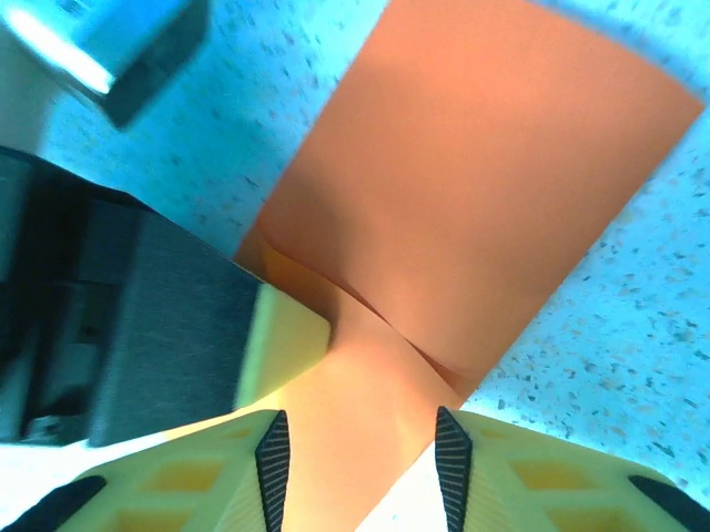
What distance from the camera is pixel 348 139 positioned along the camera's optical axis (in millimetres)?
150

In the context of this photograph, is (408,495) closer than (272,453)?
No

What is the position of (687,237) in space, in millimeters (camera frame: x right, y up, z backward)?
(87, 9, -113)

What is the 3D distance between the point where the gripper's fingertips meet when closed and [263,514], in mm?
28

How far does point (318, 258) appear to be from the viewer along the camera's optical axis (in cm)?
15.4

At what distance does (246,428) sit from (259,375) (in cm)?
3.9

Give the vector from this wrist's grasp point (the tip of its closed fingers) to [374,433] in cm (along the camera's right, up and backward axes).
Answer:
(0.5, -2.0, -5.2)

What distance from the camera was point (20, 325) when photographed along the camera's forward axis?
9.4cm

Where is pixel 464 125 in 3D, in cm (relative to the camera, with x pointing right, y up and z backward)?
(3.4, 4.5, -13.6)

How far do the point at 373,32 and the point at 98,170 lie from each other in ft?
0.45

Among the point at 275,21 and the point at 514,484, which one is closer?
the point at 514,484

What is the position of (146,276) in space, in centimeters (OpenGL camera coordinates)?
(-5.0, -0.1, -10.3)

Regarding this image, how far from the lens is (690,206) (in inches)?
4.45

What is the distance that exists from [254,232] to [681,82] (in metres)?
0.14

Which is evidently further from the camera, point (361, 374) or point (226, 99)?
point (226, 99)

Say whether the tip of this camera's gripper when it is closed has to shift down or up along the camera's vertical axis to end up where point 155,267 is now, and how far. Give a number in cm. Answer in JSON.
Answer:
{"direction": "up", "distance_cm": 3.5}

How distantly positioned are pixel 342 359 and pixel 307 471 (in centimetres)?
4.3

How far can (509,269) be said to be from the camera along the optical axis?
13.0 centimetres

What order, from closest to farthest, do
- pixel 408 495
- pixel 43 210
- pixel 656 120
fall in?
1. pixel 43 210
2. pixel 656 120
3. pixel 408 495

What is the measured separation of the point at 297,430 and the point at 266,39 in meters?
0.15

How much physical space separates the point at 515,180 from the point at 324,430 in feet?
0.34

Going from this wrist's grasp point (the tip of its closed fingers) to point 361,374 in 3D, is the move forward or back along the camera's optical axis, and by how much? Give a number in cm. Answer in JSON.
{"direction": "forward", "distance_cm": 5.4}

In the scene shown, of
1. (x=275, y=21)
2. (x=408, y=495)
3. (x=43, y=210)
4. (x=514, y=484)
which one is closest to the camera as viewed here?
(x=514, y=484)

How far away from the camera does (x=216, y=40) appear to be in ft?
0.57

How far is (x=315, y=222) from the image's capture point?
155 millimetres

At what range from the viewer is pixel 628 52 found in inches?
4.69

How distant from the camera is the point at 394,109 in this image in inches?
5.68
